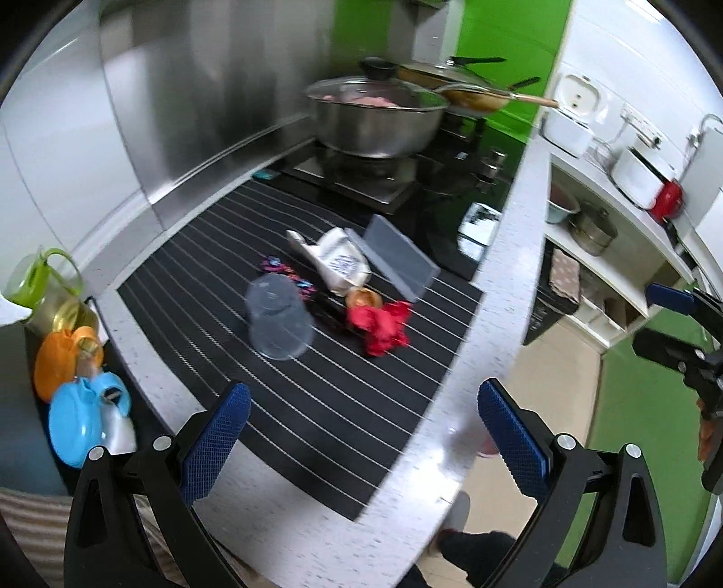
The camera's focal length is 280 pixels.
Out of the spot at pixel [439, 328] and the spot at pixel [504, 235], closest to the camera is the spot at pixel [439, 328].
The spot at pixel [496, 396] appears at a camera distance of 9 cm.
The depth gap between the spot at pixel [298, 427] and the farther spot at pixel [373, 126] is 7 cm.
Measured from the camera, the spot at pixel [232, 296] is 31 cm away.
